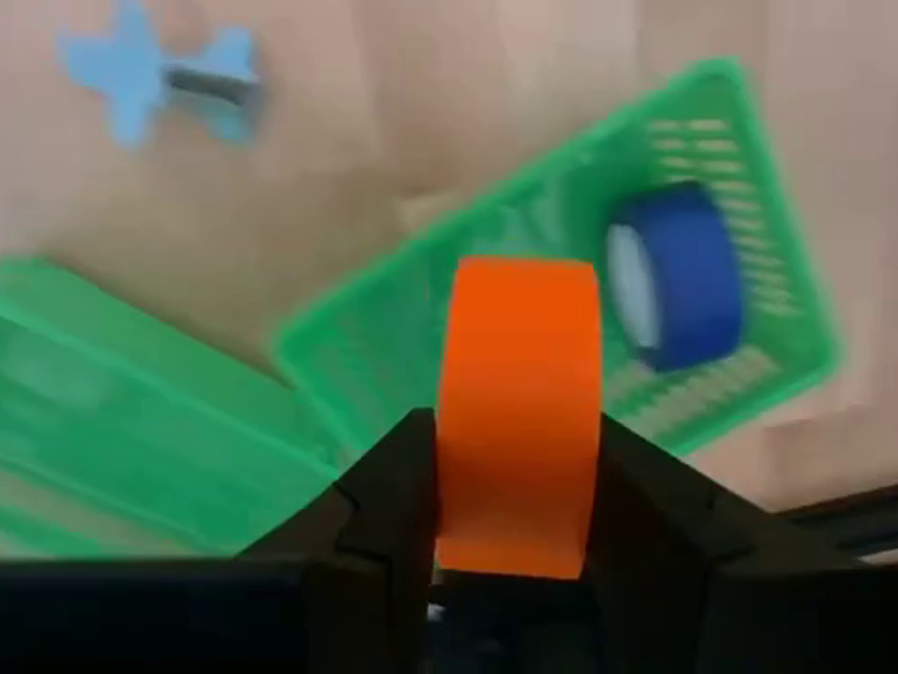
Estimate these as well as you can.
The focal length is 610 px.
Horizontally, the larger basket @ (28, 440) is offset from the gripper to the left.
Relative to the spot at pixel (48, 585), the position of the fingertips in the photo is higher.
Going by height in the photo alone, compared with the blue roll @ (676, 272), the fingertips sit lower.
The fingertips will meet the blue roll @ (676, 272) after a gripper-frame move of 6 centimetres to the right, 1 centimetre up and 8 centimetres forward.
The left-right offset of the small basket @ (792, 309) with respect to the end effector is 10 centimetres to the right.
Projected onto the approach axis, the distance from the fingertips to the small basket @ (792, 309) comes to 9 centimetres.
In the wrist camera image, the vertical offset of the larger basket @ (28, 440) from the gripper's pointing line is 7 centimetres down.
